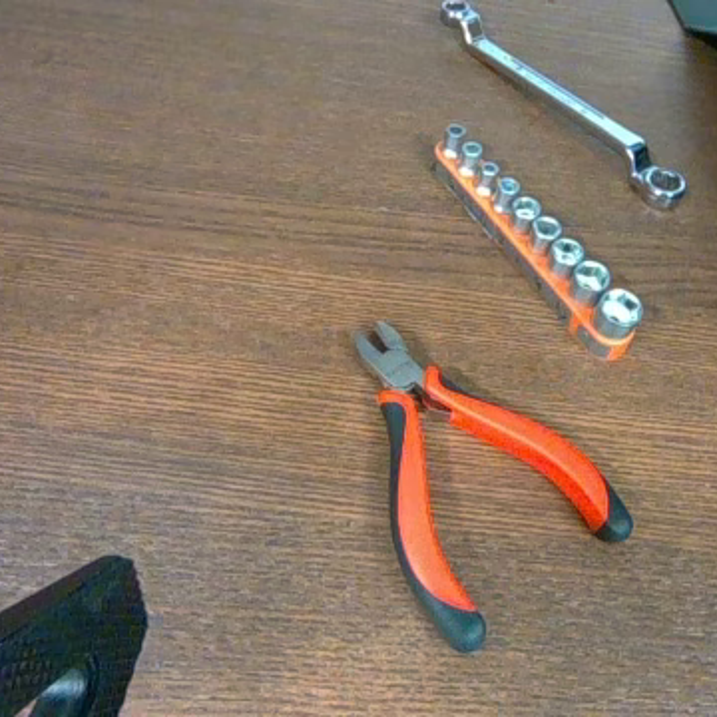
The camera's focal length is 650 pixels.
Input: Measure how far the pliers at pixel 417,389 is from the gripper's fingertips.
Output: 12.3 centimetres.
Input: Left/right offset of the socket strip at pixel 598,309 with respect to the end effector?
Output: Right: 5.3 centimetres.
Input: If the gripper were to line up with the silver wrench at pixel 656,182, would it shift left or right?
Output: Right.
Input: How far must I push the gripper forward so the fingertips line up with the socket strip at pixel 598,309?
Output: 14.5 centimetres.
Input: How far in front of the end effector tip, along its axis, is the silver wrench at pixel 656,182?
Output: 22.5 centimetres.
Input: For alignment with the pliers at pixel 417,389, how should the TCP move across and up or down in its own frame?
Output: Left: 1.1 centimetres, down: 3.2 centimetres.
